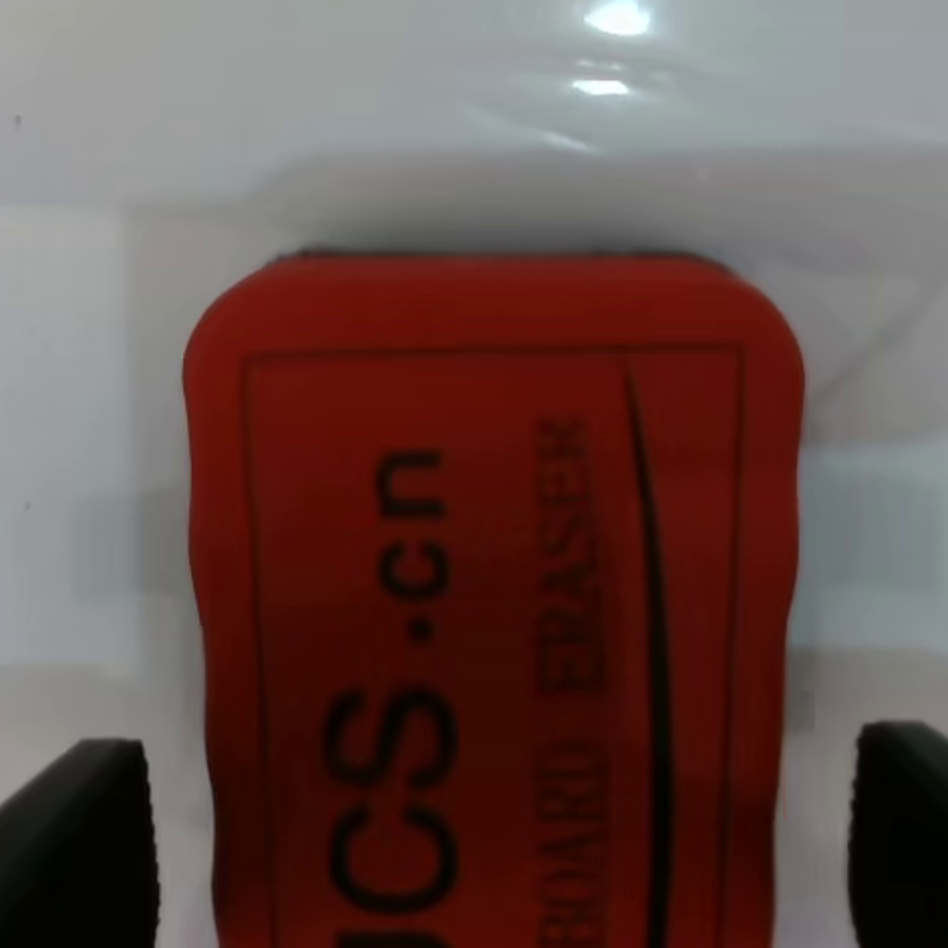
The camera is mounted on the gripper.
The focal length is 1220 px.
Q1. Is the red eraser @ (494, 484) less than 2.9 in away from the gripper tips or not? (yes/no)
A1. yes

